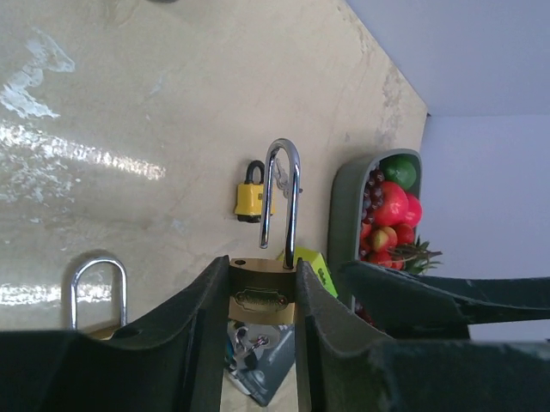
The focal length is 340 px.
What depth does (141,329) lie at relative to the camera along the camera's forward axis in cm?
7.3

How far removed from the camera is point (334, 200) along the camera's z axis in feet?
1.730

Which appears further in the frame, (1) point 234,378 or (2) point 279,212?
(2) point 279,212

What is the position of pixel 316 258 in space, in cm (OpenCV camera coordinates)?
(4.7, 6.5, 43.9)

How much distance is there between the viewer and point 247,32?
0.358 m

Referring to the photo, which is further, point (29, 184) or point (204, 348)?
point (29, 184)

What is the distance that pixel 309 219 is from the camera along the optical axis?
1.654 feet

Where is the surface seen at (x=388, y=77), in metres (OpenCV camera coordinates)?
(0.204, -0.247, 0.626)

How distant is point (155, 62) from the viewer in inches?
11.37

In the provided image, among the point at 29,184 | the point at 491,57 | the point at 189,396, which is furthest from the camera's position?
the point at 491,57

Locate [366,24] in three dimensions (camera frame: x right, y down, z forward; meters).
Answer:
(0.138, -0.297, 0.535)

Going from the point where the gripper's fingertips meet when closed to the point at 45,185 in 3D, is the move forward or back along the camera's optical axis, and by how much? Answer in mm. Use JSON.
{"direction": "forward", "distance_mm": 94}

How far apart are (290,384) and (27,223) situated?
1.488ft

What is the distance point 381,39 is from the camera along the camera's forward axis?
22.38 inches

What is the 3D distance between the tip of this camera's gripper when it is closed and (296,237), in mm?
342

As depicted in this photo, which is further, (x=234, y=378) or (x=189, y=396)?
(x=234, y=378)

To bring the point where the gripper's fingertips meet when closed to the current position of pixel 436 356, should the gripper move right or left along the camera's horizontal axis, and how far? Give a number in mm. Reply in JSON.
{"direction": "right", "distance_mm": 24}

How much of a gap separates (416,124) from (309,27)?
43.2 centimetres

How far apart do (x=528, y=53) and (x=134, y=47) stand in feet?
1.906

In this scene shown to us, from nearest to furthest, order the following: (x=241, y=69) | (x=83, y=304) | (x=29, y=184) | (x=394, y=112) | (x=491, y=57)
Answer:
(x=29, y=184)
(x=83, y=304)
(x=241, y=69)
(x=491, y=57)
(x=394, y=112)

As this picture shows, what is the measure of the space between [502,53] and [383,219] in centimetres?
32.7

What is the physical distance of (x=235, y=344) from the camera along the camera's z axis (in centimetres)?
36.3

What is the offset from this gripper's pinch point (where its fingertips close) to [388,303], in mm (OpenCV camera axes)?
(69, 29, 41)

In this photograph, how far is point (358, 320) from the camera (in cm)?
8.1

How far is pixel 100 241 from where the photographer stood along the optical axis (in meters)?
0.279

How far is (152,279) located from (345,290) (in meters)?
0.315

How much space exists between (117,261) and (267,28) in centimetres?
29.6
